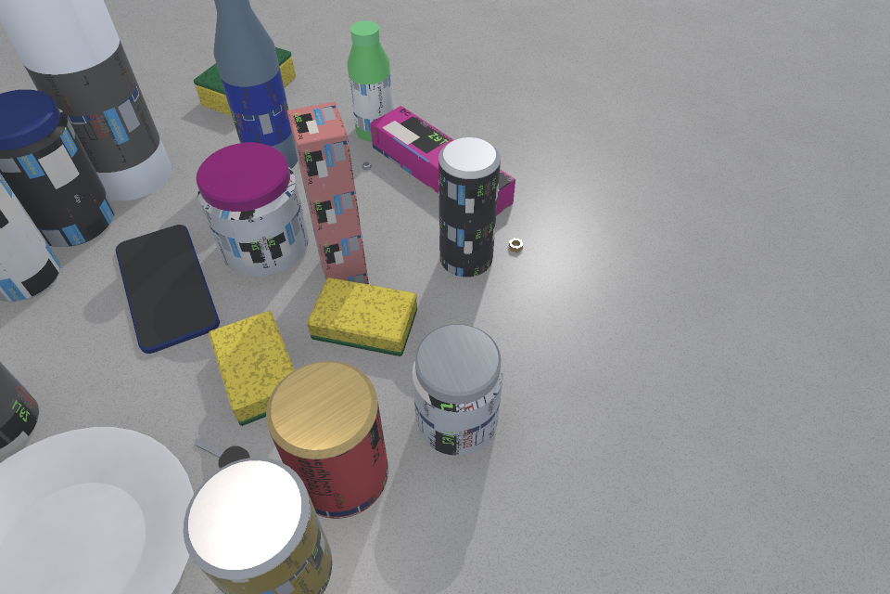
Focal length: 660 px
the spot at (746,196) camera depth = 725 millimeters
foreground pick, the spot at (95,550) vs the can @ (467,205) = the spot at (95,550)
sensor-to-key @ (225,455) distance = 531 millimeters
